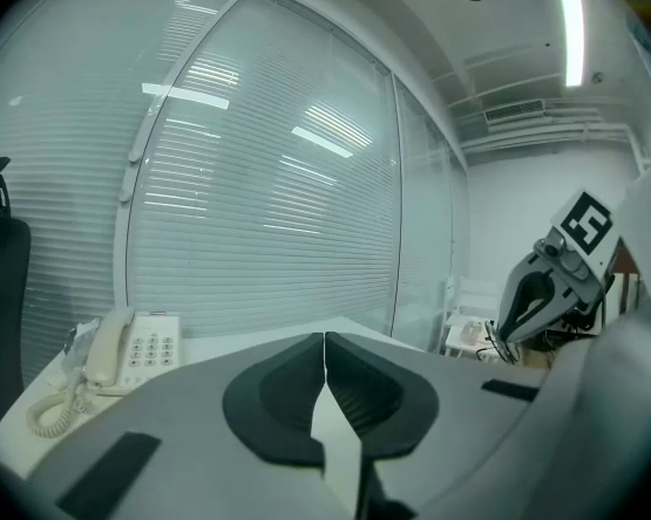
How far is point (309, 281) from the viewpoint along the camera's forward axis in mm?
593

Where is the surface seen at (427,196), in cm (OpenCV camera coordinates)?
(77.4, -48.0, 118.2)

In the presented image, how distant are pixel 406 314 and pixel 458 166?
237.3 centimetres

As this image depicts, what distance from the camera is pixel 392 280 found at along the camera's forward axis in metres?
0.91

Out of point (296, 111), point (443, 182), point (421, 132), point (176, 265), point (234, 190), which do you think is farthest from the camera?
point (443, 182)

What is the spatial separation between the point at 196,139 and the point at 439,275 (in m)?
1.77

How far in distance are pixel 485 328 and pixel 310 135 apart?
5.638 ft

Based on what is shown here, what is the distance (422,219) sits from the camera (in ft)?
3.70

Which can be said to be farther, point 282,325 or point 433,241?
point 433,241

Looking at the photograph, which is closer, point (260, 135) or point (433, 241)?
point (260, 135)

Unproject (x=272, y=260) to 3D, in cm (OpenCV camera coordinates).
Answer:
(-15.7, 0.2, 51.3)

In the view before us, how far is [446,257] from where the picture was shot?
59.79 inches

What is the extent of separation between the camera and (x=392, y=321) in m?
0.94

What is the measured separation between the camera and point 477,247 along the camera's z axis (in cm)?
237.7

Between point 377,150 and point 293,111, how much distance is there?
47.4 centimetres

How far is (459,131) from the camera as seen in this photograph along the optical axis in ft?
7.56

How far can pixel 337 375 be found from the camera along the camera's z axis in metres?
0.09

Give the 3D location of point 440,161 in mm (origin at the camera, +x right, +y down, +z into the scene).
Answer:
(1157, -989, 1442)

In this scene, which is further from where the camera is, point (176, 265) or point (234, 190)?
point (234, 190)

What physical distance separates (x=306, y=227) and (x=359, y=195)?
306 mm

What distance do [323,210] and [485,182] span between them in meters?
3.49

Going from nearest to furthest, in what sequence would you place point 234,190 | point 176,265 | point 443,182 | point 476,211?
1. point 176,265
2. point 234,190
3. point 443,182
4. point 476,211

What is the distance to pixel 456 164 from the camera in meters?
1.96
